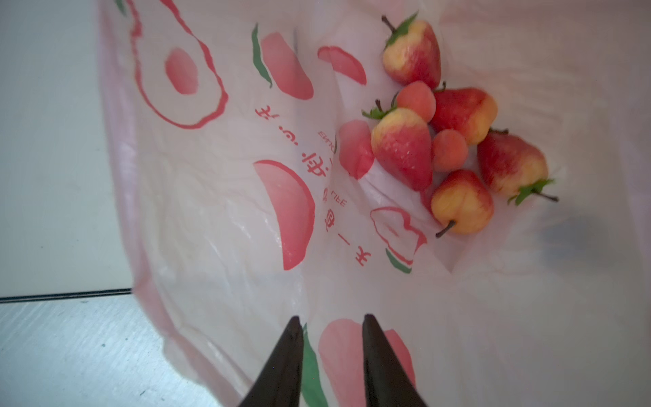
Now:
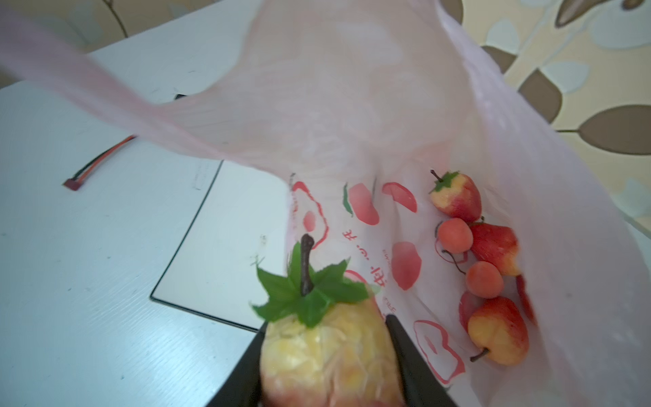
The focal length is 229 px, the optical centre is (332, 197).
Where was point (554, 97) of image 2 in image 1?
out of view
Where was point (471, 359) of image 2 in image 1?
[436, 235]
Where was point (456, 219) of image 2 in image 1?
[415, 83]
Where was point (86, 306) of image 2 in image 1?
out of view
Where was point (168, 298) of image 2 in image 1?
out of view
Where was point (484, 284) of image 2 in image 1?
[449, 154]
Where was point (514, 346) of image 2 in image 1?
[482, 210]
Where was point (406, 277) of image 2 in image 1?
[358, 163]
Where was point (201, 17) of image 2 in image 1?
out of view
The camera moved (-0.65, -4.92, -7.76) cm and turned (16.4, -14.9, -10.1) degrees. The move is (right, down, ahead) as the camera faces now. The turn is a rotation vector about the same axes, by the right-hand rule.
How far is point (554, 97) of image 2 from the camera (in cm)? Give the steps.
Match in image 1: out of view, so can't triangulate
Estimated depth: about 35.5 cm
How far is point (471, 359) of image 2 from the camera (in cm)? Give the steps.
Match in image 1: (436, 235)
Lens distortion: small, but non-square pixels can throw off triangulation
Estimated depth: about 25.4 cm
